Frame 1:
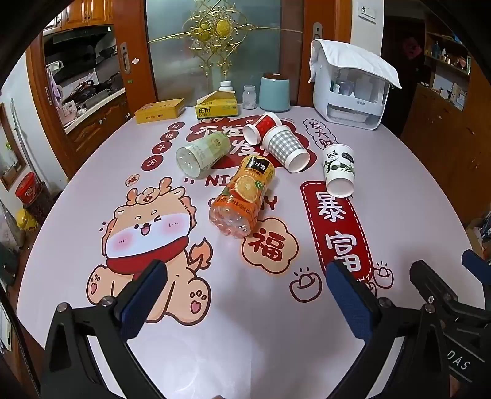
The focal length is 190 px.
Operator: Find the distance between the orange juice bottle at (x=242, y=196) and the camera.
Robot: 24.1 cm
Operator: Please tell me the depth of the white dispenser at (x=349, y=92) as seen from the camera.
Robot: 46.4 cm
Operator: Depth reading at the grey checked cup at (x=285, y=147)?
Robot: 34.0 cm
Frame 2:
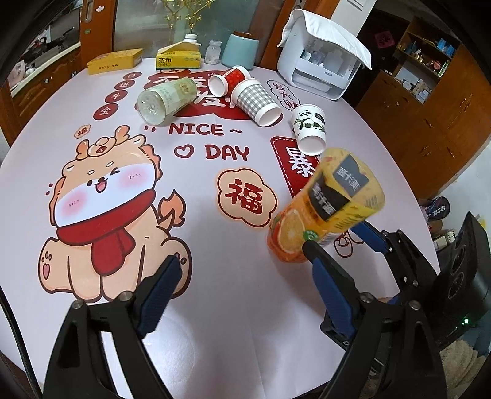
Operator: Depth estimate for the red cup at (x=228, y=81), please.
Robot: 33.0 cm
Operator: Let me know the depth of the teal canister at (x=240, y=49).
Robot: 44.0 cm
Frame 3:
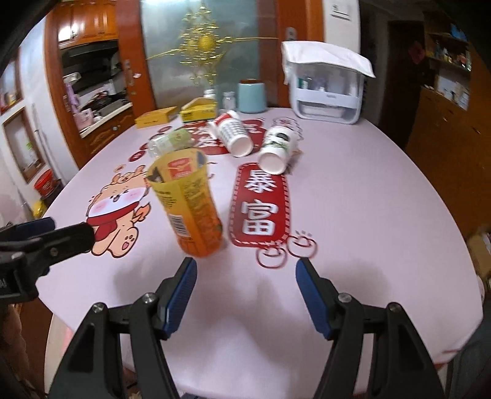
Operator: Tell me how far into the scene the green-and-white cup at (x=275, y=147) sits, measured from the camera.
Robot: 32.6 cm
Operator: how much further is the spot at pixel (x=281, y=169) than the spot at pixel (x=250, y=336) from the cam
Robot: 17.6 cm
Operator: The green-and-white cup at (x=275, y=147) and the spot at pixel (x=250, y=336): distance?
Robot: 30.0 cm
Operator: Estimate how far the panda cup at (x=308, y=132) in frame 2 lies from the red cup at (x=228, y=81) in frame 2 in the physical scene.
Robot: 20.0 cm
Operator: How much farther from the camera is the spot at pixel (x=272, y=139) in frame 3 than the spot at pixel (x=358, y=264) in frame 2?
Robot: 10.2 cm
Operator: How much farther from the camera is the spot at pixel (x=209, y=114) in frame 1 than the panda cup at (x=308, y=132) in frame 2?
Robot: 25.5 cm
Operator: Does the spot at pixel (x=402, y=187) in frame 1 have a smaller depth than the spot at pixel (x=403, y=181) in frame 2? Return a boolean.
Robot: true
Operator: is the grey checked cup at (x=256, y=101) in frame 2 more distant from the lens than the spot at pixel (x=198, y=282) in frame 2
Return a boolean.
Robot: true
